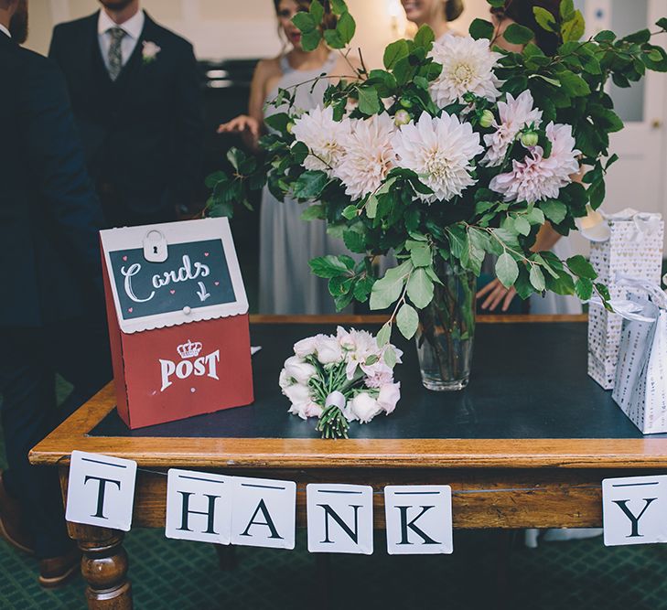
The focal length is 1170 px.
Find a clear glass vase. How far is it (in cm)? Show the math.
Location: (447, 331)
Endpoints: (440, 390), (455, 268)
Size in the image = sqrt((455 - 440)**2 + (390 - 268)**2) = 123 px
Real size ~ 21.8 cm
Distance = focal length * real size / size in the image = 1170 * 21.8 / 123 = 207.4 cm
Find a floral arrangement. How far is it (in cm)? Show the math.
Location: (340, 379)
Endpoints: (281, 388), (392, 372)
Size in the image = sqrt((392 - 281)**2 + (388 - 372)**2) = 112 px
Real size ~ 18.7 cm
Distance = focal length * real size / size in the image = 1170 * 18.7 / 112 = 195.3 cm
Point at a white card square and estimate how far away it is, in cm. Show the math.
Location: (101, 490)
Endpoints: (87, 453), (113, 529)
Size in the image = sqrt((113 - 87)**2 + (529 - 453)**2) = 80 px
Real size ~ 12.8 cm
Distance = focal length * real size / size in the image = 1170 * 12.8 / 80 = 187.2 cm
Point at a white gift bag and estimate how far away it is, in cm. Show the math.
Location: (610, 262)
Endpoints: (597, 382), (630, 210)
Size in the image = sqrt((630 - 597)**2 + (382 - 210)**2) = 175 px
Real size ~ 30.8 cm
Distance = focal length * real size / size in the image = 1170 * 30.8 / 175 = 205.9 cm
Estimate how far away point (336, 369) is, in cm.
194.9
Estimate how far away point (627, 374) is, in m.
1.961
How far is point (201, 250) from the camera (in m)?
2.033
